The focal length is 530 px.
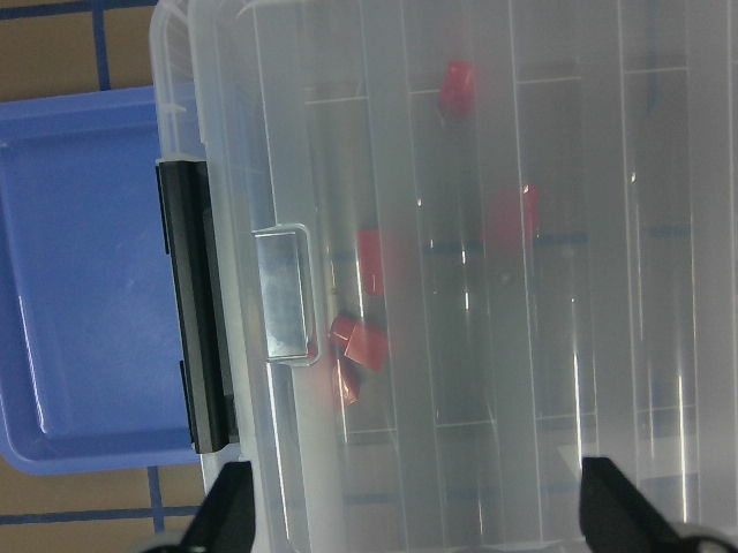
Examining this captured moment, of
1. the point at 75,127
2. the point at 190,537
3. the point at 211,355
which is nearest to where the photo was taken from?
the point at 190,537

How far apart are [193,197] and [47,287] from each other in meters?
0.275

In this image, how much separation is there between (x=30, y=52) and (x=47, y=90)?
3.6 cm

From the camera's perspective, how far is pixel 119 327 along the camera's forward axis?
19.46 inches

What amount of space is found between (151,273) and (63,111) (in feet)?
0.506

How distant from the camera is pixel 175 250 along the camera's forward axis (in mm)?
307

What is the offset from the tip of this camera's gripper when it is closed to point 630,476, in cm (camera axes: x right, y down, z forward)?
(12.4, 4.7, 12.2)

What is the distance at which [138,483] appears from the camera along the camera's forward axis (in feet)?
1.681

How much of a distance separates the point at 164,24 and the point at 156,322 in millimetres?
283

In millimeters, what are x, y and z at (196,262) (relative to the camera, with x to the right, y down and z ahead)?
(-101, -10, 308)

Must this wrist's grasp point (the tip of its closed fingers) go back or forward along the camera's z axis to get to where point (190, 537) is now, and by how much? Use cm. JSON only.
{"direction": "back", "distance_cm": 5.0}

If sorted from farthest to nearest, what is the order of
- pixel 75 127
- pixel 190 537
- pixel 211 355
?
pixel 75 127 > pixel 211 355 > pixel 190 537

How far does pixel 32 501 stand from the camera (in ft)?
1.697

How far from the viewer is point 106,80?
0.474m

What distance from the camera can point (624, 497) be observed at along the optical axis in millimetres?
122

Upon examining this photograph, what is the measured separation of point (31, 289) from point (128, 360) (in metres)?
0.109

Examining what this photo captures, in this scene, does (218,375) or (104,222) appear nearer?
(218,375)

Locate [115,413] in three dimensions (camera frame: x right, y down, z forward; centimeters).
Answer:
(-24.1, 12.7, 50.3)

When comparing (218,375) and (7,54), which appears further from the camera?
(7,54)

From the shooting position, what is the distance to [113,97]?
44.8 cm

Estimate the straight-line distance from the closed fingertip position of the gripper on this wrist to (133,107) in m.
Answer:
0.415

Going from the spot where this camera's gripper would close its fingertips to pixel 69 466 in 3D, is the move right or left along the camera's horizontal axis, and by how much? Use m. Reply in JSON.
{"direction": "left", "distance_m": 0.286}

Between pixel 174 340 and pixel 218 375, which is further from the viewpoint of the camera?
pixel 174 340

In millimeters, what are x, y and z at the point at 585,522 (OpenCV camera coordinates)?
(57, 65, 142)

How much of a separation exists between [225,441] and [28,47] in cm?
40.4

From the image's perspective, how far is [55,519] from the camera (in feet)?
1.703

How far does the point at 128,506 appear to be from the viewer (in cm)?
51.6
